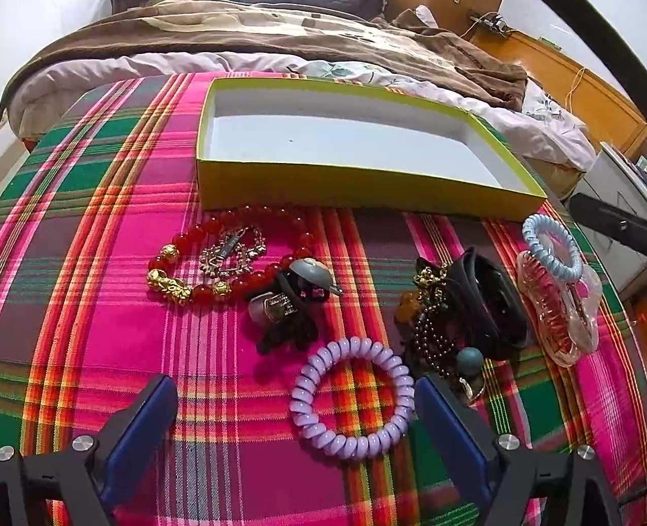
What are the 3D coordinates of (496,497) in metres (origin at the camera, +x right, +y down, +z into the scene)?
(0.041, 0.051, 0.047)

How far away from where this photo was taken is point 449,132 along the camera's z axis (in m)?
0.318

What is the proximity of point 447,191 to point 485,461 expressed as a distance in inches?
6.83

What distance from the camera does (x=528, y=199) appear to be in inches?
8.59

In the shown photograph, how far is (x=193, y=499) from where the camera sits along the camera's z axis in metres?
0.082

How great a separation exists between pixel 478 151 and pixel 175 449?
368mm

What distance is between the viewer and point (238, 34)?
661 mm

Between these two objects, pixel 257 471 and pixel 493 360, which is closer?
pixel 257 471

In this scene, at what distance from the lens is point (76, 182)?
0.168 meters

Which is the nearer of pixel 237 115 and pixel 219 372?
pixel 219 372

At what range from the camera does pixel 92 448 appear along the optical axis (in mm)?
54

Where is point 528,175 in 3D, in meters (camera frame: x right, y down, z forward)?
(0.196, -0.087, 0.244)

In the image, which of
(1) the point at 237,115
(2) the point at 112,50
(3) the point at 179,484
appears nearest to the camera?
(3) the point at 179,484

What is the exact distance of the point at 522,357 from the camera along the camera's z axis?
0.508 feet

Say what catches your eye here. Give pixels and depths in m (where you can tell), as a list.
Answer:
- blue spiral hair tie (550, 247)
- purple spiral hair tie (352, 405)
- clear pink clip (561, 314)
- red bead bracelet (230, 258)
- plaid-covered table (46, 288): 0.117 m
- yellow-rimmed box (352, 181): 0.178 m

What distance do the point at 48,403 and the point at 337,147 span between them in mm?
255

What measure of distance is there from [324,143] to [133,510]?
26.3 centimetres

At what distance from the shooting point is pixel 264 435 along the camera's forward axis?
0.106m
